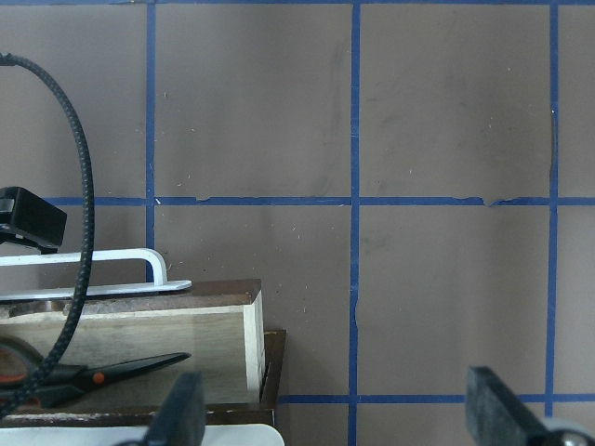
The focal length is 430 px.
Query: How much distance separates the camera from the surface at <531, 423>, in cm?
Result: 11.1 cm.
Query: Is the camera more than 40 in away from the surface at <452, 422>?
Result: No.
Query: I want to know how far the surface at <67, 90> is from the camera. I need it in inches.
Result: 20.0 in.
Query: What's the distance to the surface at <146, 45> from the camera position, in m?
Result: 0.508 m.
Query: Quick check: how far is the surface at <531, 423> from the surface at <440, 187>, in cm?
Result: 42.9 cm.
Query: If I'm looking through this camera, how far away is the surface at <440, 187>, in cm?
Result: 51.4 cm.
